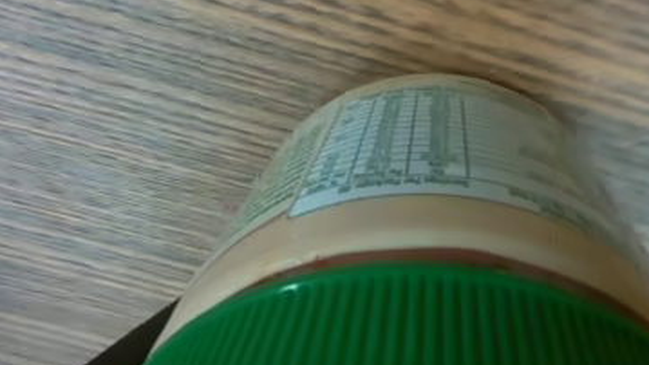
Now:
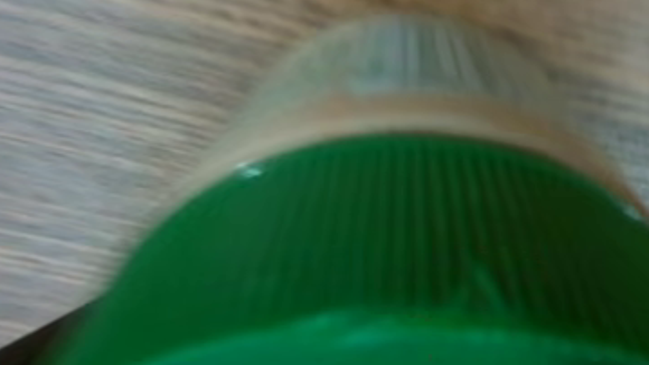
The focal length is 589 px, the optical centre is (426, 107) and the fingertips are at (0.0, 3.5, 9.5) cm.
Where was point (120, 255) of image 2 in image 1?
[164, 263]
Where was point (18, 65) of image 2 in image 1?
[74, 66]
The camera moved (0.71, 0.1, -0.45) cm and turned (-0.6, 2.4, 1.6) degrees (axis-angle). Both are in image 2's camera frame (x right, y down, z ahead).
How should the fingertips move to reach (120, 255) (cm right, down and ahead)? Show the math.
Same point in image 1: (164, 263)
Lens distortion: small, but there's too little parallax to triangulate reliably
Estimated depth ≈ 12.7 cm
Right of the camera = (x - centre x) × depth / focal length = (120 - 426) × 12.7 / 589 = -6.6 cm
Down from the camera = (y - centre y) × depth / focal length = (255 - 107) × 12.7 / 589 = 3.2 cm
From the fingertips = (right, down, depth) - fingertips = (-6.6, 3.2, 12.7) - (0.0, 3.5, 9.5) = (-6.6, -0.3, 3.2) cm
If I closed now, would that point be between the fingertips? no
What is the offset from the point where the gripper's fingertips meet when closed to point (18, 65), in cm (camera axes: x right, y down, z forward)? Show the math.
Same point in image 1: (74, 66)
Lens distortion: small, but there's too little parallax to triangulate reliably
Estimated depth ≈ 11.2 cm
Right of the camera = (x - centre x) × depth / focal length = (18 - 426) × 11.2 / 589 = -7.8 cm
Down from the camera = (y - centre y) × depth / focal length = (65 - 107) × 11.2 / 589 = -0.8 cm
From the fingertips = (right, down, depth) - fingertips = (-7.8, -0.8, 11.2) - (0.0, 3.5, 9.5) = (-7.8, -4.3, 1.7) cm
If I closed now, would that point be between the fingertips? no
